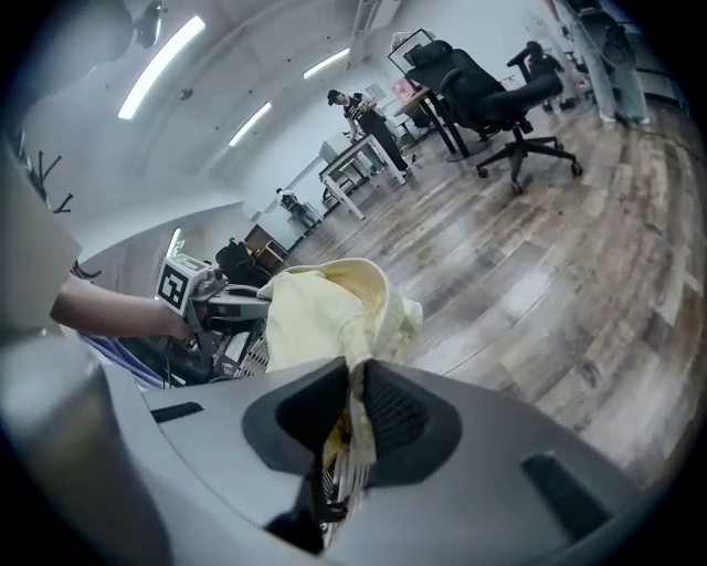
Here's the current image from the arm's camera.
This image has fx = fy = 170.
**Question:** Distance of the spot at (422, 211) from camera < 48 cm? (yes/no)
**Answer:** No.

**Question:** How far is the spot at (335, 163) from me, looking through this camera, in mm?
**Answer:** About 1633 mm from the camera.

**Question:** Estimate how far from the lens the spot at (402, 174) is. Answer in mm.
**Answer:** Estimated at 2151 mm.

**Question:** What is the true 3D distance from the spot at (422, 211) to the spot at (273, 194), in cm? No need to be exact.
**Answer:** Around 479 cm.

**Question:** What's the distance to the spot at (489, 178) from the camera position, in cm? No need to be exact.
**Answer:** It's 82 cm away.

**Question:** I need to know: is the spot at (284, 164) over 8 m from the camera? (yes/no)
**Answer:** No.

